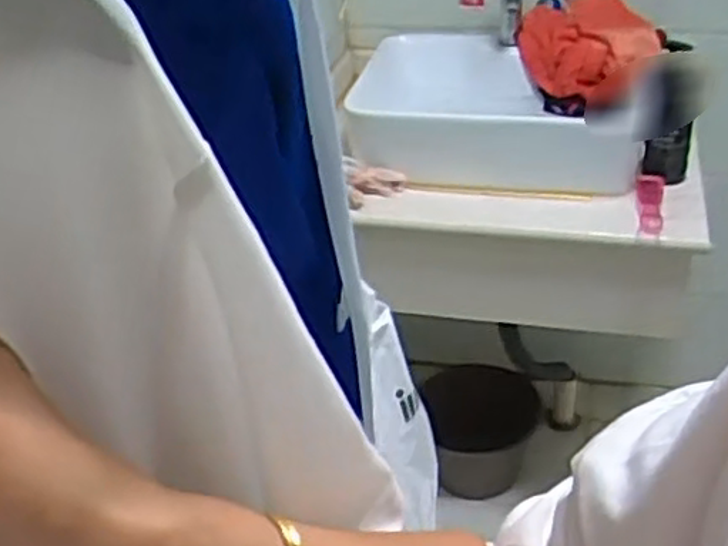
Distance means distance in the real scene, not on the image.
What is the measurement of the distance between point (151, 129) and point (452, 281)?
1.243 metres

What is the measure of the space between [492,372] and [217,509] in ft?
6.056

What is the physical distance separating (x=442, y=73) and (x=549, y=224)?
17.16 inches

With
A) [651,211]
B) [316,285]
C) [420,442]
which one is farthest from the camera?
[651,211]

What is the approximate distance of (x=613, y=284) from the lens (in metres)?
1.470

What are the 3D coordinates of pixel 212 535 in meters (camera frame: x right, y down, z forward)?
(-0.047, 0.081, 0.283)

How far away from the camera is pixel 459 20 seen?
2.018 meters

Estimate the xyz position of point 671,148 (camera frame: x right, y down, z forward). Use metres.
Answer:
(0.509, -0.205, 1.489)

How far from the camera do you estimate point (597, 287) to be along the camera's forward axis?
4.852ft

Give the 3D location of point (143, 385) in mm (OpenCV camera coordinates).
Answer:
(-75, 38, 311)

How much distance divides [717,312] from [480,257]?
76.2 centimetres

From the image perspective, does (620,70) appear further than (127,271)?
Yes

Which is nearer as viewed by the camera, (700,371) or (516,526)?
(516,526)

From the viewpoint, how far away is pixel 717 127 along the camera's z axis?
1.776 m

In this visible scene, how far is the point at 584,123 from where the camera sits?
162.8 centimetres

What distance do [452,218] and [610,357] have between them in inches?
31.00

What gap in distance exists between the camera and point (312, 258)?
1.526ft

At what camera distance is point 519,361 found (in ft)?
6.772

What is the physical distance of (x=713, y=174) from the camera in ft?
5.987

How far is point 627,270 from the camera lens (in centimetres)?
144.5

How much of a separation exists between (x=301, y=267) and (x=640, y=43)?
4.393ft

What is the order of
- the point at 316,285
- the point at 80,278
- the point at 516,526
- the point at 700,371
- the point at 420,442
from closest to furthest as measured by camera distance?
the point at 80,278, the point at 516,526, the point at 316,285, the point at 420,442, the point at 700,371

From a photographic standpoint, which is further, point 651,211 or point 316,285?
point 651,211
